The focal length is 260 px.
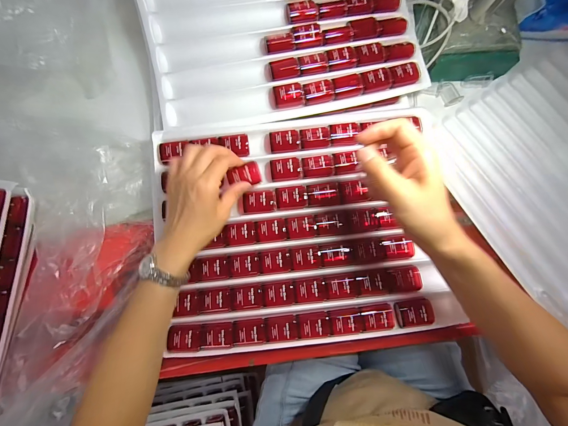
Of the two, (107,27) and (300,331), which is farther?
(107,27)

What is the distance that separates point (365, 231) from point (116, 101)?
0.431 m

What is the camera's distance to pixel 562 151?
384mm

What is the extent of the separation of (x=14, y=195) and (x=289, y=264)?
14.86 inches

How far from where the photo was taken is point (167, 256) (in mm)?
275

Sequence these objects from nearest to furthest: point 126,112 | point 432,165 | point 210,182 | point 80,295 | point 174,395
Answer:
1. point 210,182
2. point 80,295
3. point 432,165
4. point 126,112
5. point 174,395

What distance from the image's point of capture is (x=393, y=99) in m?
0.400

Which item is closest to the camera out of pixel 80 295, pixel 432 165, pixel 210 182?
pixel 210 182

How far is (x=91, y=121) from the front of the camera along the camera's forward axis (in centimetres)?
38.6

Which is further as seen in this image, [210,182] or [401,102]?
[401,102]

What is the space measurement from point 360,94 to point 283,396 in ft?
1.567

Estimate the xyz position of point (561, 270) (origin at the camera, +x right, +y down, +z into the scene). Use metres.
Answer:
(0.378, 0.079, 0.352)

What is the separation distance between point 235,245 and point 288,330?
0.412 feet

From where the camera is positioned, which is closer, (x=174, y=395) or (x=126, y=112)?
(x=126, y=112)

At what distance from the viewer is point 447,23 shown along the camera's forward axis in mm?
374

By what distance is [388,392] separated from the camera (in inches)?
14.18

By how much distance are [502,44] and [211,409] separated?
76.6 centimetres

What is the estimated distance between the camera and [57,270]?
1.043ft

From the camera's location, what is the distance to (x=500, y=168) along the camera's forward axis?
0.384m

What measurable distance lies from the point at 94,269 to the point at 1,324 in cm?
13.3

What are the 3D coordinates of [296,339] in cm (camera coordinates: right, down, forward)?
(1.6, 15.8, 32.4)

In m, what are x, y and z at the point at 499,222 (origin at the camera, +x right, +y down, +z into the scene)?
(0.306, 0.014, 0.367)

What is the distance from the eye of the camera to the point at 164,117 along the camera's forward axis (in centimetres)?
37.6
